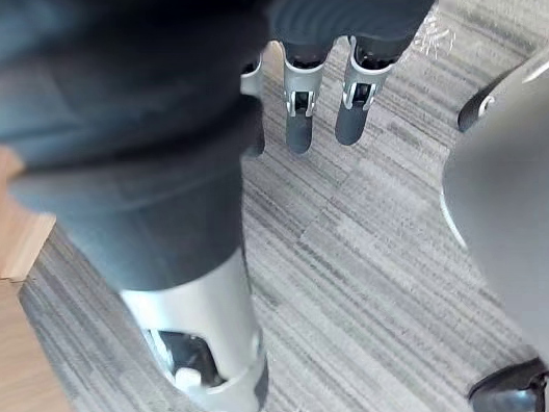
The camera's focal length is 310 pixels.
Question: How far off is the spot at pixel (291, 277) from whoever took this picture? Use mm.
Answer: Approx. 629 mm

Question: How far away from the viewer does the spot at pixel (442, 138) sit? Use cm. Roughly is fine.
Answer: Approx. 55 cm

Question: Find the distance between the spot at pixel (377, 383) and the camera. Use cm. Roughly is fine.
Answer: Approx. 56 cm

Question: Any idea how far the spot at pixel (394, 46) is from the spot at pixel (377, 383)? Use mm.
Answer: Approx. 593 mm

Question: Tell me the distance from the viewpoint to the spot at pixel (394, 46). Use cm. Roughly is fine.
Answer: Approx. 13 cm

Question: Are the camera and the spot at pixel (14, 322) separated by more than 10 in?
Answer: Yes

